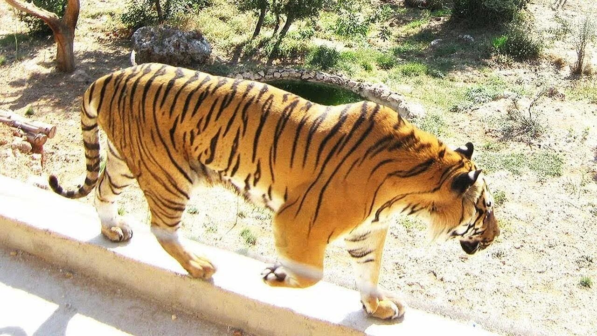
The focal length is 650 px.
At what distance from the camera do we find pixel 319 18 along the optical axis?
11.4 meters

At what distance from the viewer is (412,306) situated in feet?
13.6

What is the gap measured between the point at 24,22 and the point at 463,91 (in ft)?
22.7

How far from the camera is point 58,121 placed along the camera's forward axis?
25.5ft

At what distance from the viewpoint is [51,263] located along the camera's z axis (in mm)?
4039

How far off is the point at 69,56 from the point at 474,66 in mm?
5886

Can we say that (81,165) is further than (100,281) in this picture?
Yes

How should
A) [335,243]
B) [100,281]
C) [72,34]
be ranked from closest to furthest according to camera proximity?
1. [100,281]
2. [335,243]
3. [72,34]

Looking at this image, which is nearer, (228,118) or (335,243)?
(228,118)

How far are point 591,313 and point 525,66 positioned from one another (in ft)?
17.7

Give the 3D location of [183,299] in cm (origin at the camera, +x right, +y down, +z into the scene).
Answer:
(-66, 76, 376)

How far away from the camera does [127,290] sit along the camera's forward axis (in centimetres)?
388

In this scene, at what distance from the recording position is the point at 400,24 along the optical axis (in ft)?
38.5

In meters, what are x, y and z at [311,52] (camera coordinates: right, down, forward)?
(0.20, -1.76, 9.91)

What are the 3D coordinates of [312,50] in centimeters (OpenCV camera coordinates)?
(22, -181, 1000)

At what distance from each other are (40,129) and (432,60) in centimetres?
615

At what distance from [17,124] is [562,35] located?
8498mm

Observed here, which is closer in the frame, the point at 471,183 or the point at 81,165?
the point at 471,183

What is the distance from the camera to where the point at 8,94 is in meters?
8.34

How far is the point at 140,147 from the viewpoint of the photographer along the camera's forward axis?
11.6 ft

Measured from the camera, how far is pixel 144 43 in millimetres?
9227

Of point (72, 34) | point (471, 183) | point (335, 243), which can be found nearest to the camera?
point (471, 183)

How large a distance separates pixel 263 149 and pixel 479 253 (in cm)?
322
